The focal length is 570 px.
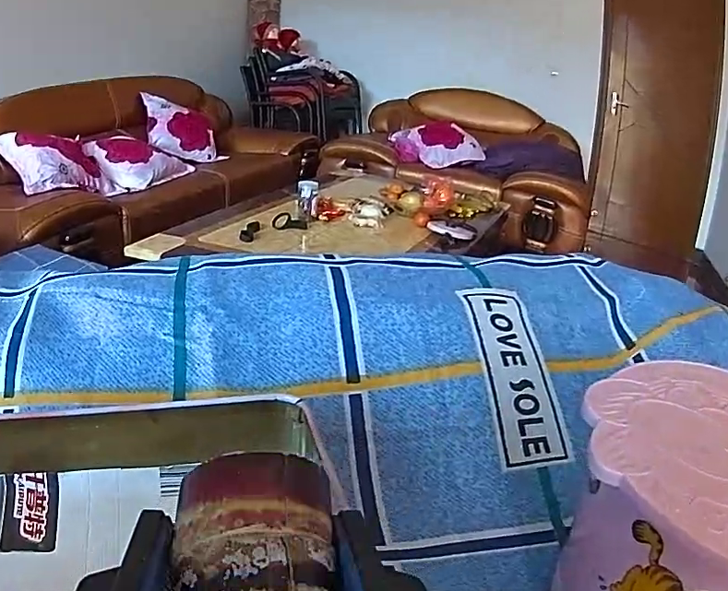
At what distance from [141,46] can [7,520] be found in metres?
3.489

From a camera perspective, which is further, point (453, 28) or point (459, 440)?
point (453, 28)

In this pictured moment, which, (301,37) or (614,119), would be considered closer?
(614,119)

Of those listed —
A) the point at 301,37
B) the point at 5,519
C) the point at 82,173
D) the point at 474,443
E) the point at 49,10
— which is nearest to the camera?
the point at 5,519

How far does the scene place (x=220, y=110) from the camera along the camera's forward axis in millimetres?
3369

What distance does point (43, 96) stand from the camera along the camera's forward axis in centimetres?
226.7

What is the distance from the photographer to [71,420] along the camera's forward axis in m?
0.185

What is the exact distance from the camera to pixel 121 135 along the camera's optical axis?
2.570m

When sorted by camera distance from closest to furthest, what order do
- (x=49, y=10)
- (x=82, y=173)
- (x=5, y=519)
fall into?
1. (x=5, y=519)
2. (x=82, y=173)
3. (x=49, y=10)

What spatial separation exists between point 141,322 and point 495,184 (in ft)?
9.505

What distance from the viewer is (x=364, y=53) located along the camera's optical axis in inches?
155.28

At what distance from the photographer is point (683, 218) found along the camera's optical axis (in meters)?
3.662

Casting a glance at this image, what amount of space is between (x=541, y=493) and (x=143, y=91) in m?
3.113

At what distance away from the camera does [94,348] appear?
0.235 meters

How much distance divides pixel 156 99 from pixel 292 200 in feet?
4.865

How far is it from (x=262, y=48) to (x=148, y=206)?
2.121 meters

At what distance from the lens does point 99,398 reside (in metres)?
0.221

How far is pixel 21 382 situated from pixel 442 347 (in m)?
0.192

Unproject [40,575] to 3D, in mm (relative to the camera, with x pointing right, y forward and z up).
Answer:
(-110, 156, -97)

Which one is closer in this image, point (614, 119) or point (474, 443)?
point (474, 443)

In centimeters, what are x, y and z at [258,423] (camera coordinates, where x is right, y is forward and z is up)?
(-3.9, 20.8, -4.8)

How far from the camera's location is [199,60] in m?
3.545

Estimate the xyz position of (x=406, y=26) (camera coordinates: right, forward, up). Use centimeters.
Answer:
(38.5, 379.1, 195.1)
